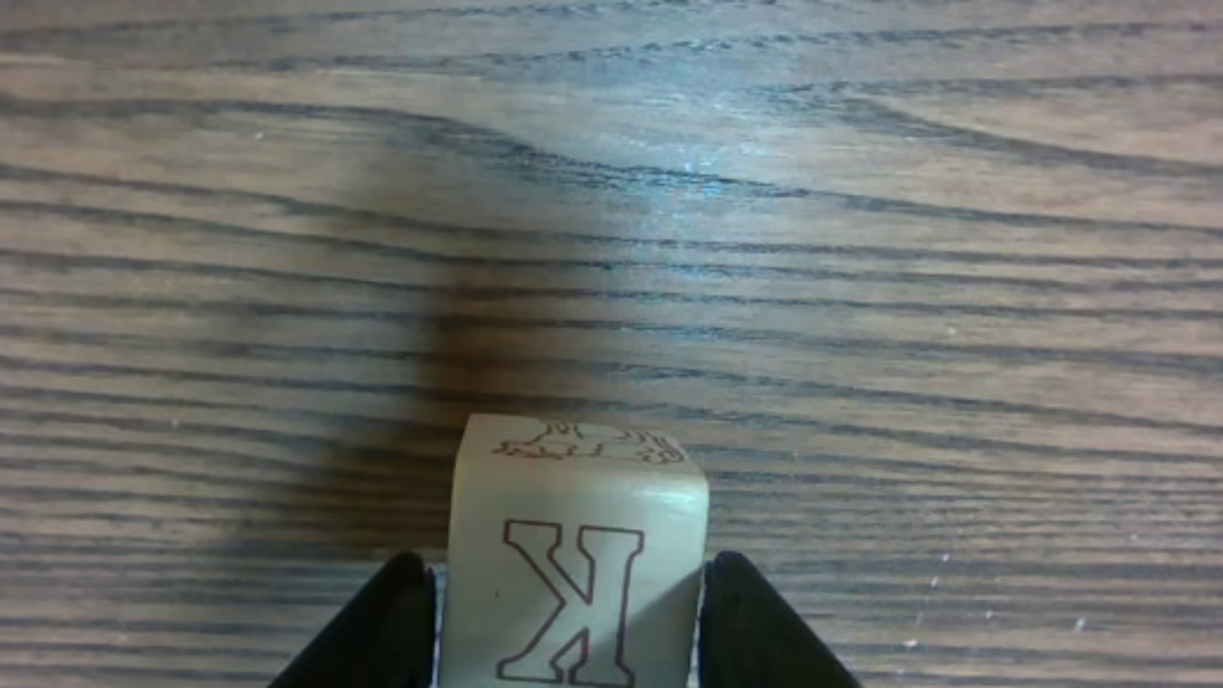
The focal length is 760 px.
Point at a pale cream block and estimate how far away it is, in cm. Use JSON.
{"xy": [580, 493], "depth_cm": 8.7}
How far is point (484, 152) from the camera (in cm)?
11.4
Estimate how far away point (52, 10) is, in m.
0.11
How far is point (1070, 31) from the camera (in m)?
0.12
